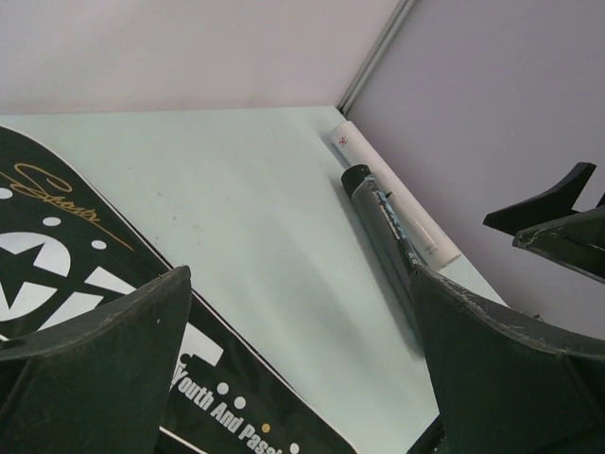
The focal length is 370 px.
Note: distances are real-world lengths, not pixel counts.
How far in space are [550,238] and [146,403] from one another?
12.92 inches

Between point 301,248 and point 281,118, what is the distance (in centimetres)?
36.5

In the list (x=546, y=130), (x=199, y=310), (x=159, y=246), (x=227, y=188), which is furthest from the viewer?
(x=546, y=130)

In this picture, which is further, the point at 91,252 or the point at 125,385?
the point at 91,252

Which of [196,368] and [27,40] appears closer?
[196,368]

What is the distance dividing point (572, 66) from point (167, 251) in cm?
78.5

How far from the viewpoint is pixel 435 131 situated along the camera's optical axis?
0.899m

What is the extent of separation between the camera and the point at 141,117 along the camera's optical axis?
658mm

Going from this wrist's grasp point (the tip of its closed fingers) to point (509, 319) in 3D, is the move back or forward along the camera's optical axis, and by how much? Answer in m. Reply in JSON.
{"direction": "back", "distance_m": 0.059}

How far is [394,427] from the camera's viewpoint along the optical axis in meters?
0.511

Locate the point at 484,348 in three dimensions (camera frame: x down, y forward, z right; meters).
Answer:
(0.029, 0.088, 0.043)

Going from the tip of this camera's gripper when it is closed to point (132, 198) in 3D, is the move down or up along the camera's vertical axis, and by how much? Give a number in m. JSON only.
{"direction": "up", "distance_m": 0.065}

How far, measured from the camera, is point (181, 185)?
604mm

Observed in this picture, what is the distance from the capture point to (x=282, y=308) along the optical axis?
0.547m

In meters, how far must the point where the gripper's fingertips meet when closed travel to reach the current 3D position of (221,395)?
0.314

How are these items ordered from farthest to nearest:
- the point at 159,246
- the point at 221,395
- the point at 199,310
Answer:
1. the point at 159,246
2. the point at 199,310
3. the point at 221,395

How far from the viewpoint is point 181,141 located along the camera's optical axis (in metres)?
0.667

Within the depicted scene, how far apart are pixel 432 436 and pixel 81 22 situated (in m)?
0.772

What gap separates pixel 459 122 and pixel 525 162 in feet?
0.556

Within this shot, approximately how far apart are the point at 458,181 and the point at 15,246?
0.849 metres

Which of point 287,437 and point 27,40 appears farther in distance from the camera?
point 27,40

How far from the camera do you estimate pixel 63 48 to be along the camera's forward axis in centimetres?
52.6

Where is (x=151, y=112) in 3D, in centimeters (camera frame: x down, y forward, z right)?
(-21.8, 67.9, -28.5)

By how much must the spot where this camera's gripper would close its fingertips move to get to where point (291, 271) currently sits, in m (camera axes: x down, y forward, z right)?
(0.050, 0.447, -0.021)

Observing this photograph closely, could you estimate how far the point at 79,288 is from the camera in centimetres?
39.2

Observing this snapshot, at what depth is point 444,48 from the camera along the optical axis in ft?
2.752

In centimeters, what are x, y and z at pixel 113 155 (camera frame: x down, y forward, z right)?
(-11.7, 58.0, -30.3)
